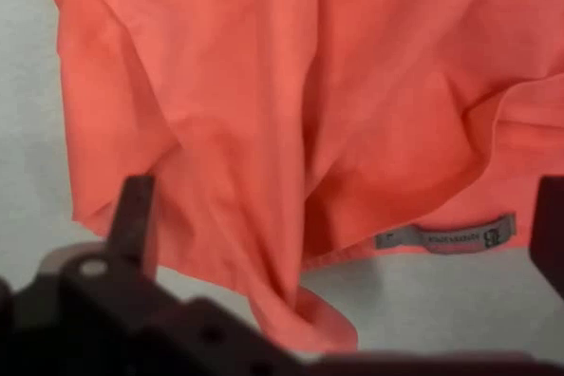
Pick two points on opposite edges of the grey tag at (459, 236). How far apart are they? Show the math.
True size ≈ 6.4 cm
Edges: (376, 247), (515, 229)
Size in the image = √((515 − 376)² + (247 − 229)²) = 140 px
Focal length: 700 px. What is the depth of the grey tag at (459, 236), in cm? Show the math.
Depth = focal length × true size / size in the image = 700 × 6.4 / 140 = 32.0 cm
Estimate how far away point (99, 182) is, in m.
0.319
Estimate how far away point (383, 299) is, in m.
0.365
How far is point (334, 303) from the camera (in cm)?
36.9
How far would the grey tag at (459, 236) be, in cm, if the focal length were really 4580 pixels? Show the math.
Depth = focal length × true size / size in the image = 4580 × 6.4 / 140 = 209.4 cm
